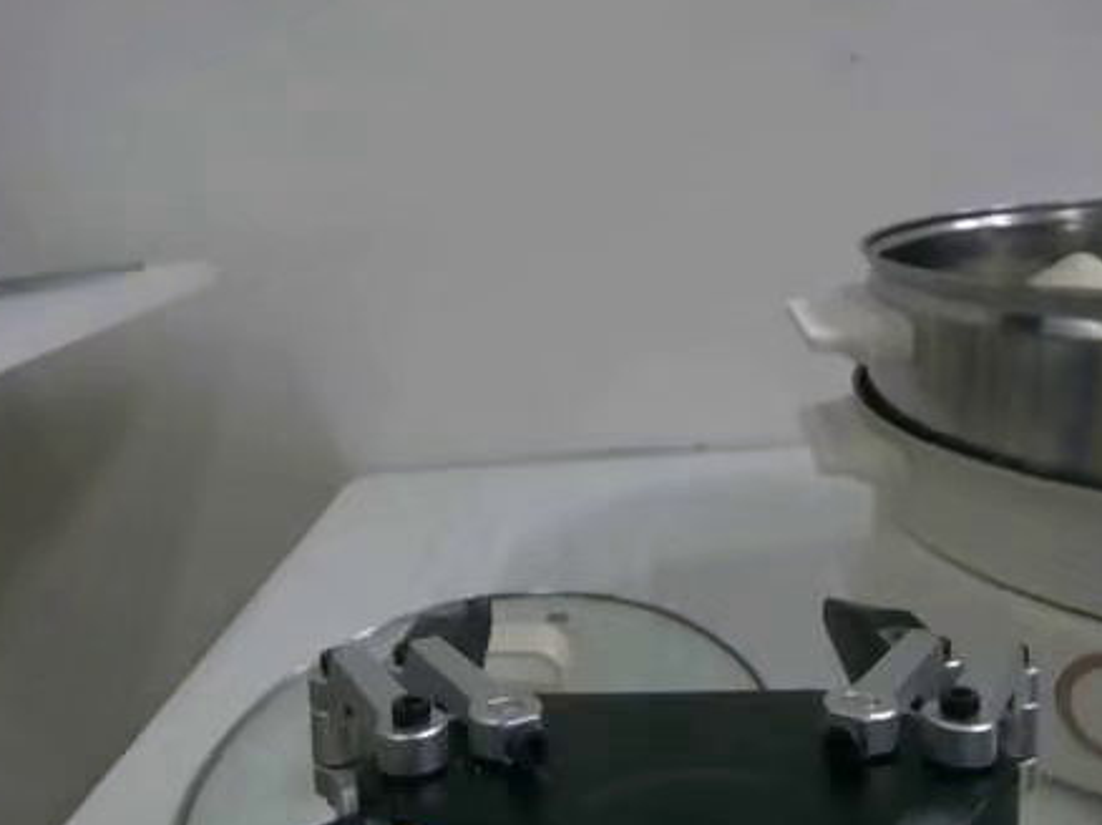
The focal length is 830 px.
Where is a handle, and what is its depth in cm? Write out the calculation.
Position in the image: (851, 328)
Edges: (796, 324), (909, 324)
Size in the image = 909 − 796 = 113 px
Real size ≈ 5.0 cm
Depth = focal length × real size ÷ size in the image = 830 × 5.0 ÷ 113 = 36.7 cm
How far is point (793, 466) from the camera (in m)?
0.707
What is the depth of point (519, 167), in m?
0.674
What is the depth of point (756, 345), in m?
0.723
